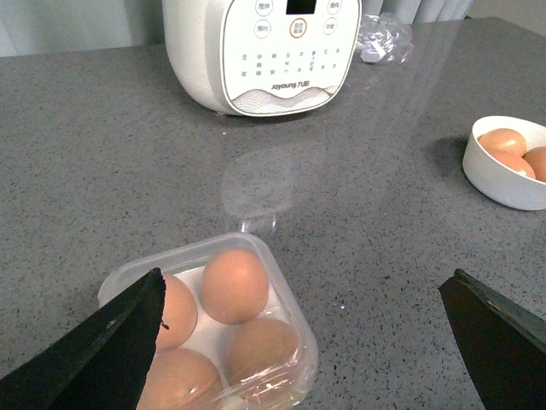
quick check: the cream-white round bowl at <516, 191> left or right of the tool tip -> Right, that's it.
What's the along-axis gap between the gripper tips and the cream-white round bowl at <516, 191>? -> Approximately 0.215 m.
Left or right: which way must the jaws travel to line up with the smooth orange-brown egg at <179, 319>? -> Confirmed: left.
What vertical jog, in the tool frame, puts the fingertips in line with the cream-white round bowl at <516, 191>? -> It's 0.079 m down in the gripper's frame.
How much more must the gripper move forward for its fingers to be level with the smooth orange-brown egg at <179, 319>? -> Looks like 0.046 m.
